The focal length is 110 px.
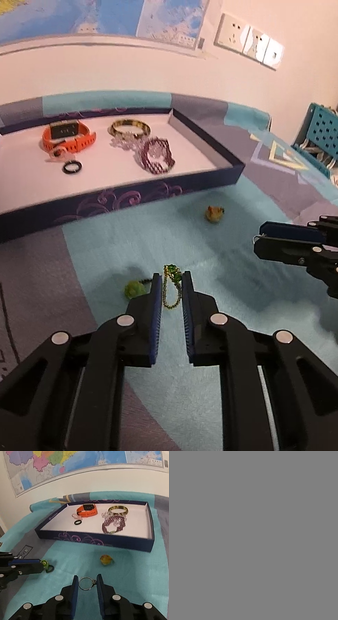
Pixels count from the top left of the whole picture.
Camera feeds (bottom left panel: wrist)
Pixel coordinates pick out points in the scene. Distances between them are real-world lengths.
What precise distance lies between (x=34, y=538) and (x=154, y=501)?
0.429 m

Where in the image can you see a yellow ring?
(106, 560)

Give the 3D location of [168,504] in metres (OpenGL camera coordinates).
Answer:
(0.296, 0.129, -0.274)

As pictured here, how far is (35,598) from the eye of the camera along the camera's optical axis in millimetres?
140

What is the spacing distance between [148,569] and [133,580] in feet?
0.113

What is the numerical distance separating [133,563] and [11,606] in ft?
0.794

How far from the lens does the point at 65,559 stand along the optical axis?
202 mm

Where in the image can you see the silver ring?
(93,581)

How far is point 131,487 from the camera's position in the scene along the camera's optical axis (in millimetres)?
336

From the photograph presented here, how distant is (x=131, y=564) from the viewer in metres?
0.155

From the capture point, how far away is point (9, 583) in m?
0.177

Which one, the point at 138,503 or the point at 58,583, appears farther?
the point at 138,503

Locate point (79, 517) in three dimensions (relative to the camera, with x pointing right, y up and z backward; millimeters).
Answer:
(-14, 56, -314)

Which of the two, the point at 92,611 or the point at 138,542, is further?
the point at 138,542

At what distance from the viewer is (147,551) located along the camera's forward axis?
0.541ft

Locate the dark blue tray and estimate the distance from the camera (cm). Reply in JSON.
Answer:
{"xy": [94, 541], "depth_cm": 20.9}

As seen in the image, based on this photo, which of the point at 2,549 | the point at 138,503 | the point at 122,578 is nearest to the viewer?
the point at 122,578

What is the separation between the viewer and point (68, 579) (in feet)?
0.527

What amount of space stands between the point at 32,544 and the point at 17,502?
668mm

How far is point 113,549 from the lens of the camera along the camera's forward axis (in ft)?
0.631
